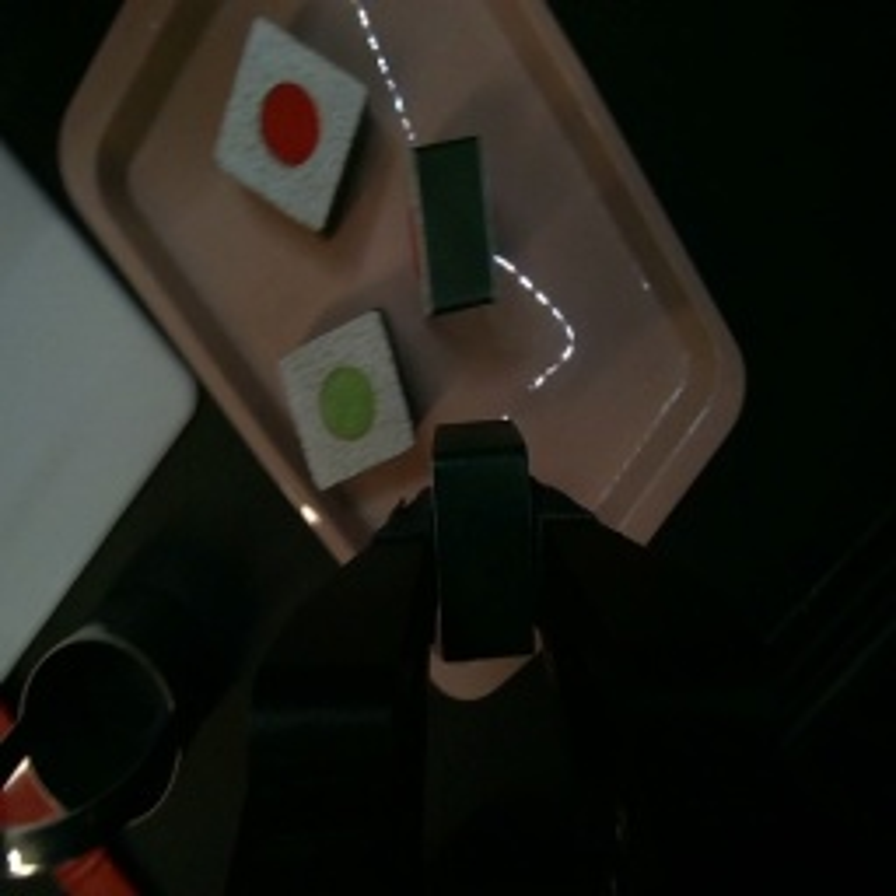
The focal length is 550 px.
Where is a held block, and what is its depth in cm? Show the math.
Position in the image: (481, 561)
Edge pixels: (435, 540), (533, 540)
Size in pixels = 533 − 435 = 98 px
Real size ≈ 1.7 cm
Distance from the camera = focal length × real size ÷ size in pixels = 550 × 1.7 ÷ 98 = 9.5 cm
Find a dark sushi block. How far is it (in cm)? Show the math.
Position in the image: (481, 526)
Edge pixels: (435, 540), (533, 540)
Size in pixels = 533 − 435 = 98 px
Real size ≈ 1.7 cm
Distance from the camera = focal length × real size ÷ size in pixels = 550 × 1.7 ÷ 98 = 9.5 cm
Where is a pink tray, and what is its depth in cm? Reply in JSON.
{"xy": [603, 281], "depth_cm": 19.8}
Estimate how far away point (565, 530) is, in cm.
11.0
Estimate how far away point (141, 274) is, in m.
0.184
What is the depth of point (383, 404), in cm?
18.1
